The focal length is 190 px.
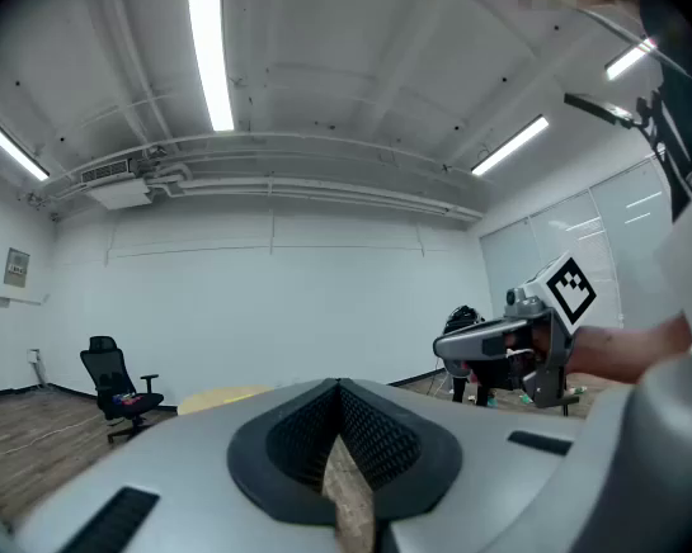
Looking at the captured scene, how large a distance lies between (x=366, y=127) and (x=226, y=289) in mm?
3070

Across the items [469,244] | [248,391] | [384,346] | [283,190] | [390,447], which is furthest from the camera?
[469,244]

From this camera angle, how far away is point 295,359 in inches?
89.23

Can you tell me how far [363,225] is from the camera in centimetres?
309.0

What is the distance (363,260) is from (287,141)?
208.5 cm

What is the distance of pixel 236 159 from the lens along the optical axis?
2.398 metres

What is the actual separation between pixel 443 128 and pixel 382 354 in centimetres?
371.4

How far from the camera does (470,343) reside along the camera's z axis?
177 millimetres

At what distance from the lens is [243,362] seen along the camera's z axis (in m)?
2.058

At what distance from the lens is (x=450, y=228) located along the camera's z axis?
380.0 centimetres

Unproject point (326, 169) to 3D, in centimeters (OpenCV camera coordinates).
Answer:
(-28.7, -171.1, 284.7)

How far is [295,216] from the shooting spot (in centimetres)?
275.0

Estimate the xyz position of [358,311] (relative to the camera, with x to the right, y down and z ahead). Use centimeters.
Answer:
(18.3, 49.6, 269.0)

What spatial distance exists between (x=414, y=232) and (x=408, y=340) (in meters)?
1.915

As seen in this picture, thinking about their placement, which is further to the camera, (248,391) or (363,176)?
(363,176)

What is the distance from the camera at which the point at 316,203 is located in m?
2.922

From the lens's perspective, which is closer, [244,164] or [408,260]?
[244,164]

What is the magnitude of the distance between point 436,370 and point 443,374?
5.62 inches

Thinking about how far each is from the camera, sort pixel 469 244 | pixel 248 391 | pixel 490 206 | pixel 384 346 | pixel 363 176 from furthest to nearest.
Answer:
1. pixel 469 244
2. pixel 490 206
3. pixel 363 176
4. pixel 384 346
5. pixel 248 391

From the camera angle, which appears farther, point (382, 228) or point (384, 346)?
point (382, 228)

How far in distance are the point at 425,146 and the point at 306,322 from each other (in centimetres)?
354.7

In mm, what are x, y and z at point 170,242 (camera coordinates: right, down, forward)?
(-2423, -514, 2078)

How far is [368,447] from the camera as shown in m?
0.068
